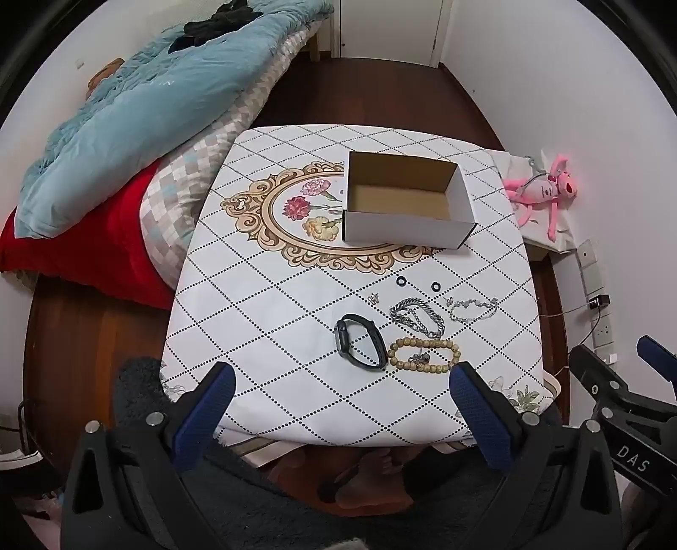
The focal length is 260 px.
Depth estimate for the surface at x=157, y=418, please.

I'd estimate 6.2 centimeters.

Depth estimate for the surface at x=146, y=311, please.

I'd estimate 75.6 centimeters.

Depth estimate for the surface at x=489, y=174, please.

I'd estimate 42.9 centimeters.

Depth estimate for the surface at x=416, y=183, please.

I'd estimate 39.2 centimeters.

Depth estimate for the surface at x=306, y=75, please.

I'd estimate 138.5 centimeters.

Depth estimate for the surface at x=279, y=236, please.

I'd estimate 36.7 centimeters.

